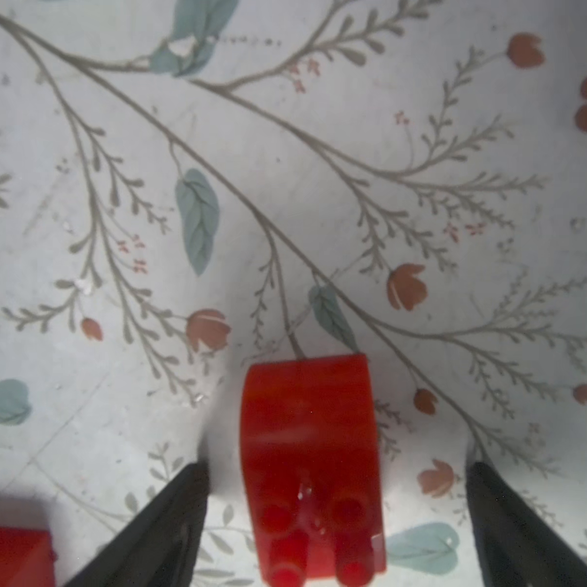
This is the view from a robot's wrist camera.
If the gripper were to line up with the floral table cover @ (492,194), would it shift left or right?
right
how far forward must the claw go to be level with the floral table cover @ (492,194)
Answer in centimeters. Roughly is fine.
2
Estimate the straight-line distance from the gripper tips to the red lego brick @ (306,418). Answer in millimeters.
30
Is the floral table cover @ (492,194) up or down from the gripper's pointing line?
up
